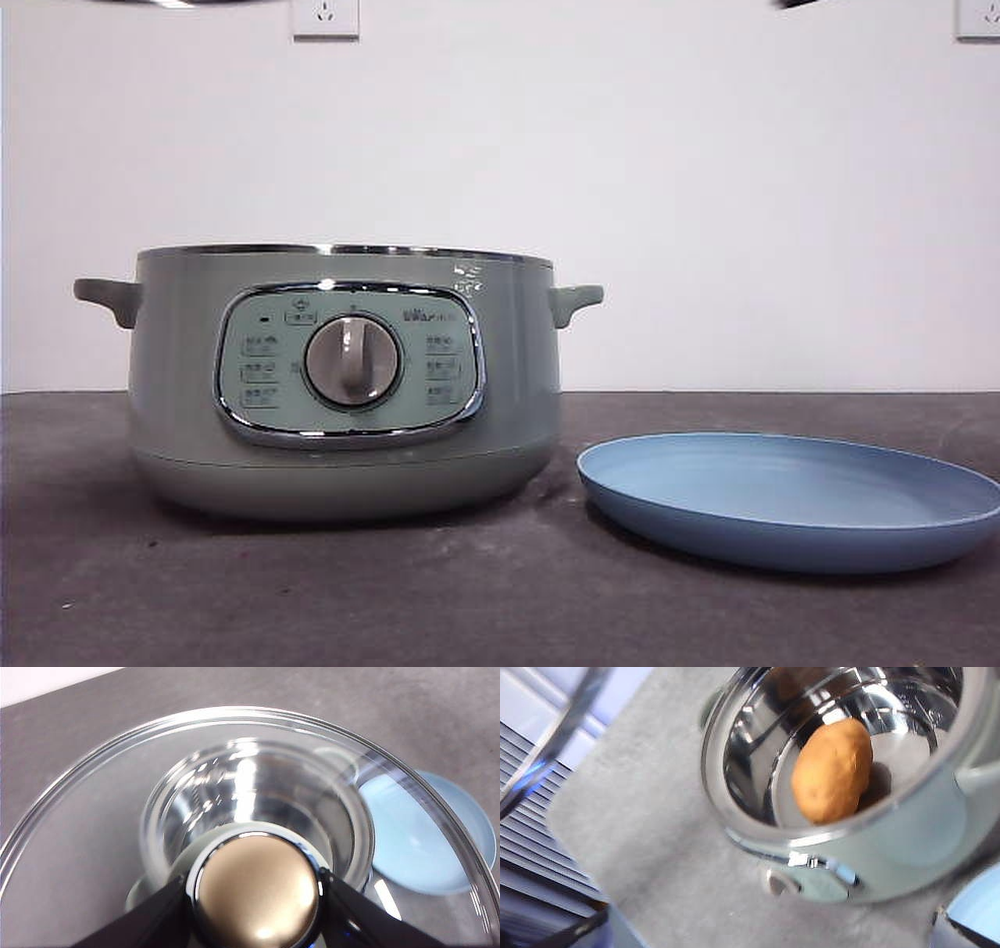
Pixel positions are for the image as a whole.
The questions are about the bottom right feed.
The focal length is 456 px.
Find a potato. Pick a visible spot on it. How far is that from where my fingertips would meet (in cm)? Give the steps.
Where the fingertips would meet: at (772, 924), depth ≈ 13.4 cm
Potato: at (833, 769), depth ≈ 37.1 cm
Ahead = object depth - fingertip depth = 37.1 - 13.4 = 23.7 cm
Right of the fingertips ≈ 4.9 cm
Down from the fingertips ≈ -8.0 cm
Distance = √(ahead² + right² + down²) = √(23.7² + 4.9² + (-8.0)²) = 25.5 cm
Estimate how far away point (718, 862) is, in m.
0.531
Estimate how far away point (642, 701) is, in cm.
78.6
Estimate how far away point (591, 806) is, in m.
0.721
